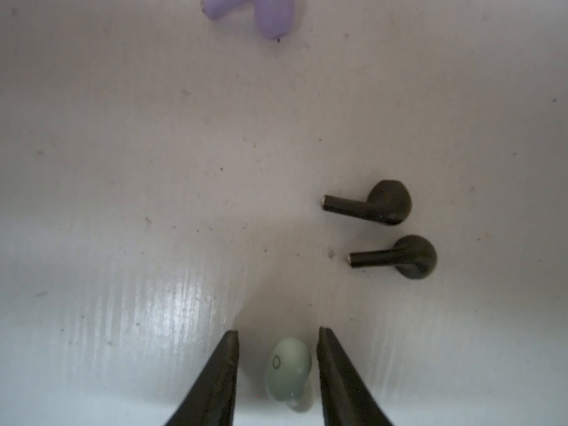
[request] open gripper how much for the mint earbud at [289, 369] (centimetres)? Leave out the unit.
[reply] 1.7
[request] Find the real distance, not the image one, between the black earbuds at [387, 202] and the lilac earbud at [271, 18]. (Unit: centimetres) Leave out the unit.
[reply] 7.3
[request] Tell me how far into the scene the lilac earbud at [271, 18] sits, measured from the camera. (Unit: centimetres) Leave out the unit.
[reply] 8.2
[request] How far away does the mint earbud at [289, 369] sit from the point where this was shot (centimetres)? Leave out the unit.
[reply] 8.9
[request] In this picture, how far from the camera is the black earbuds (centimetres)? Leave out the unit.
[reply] 8.9
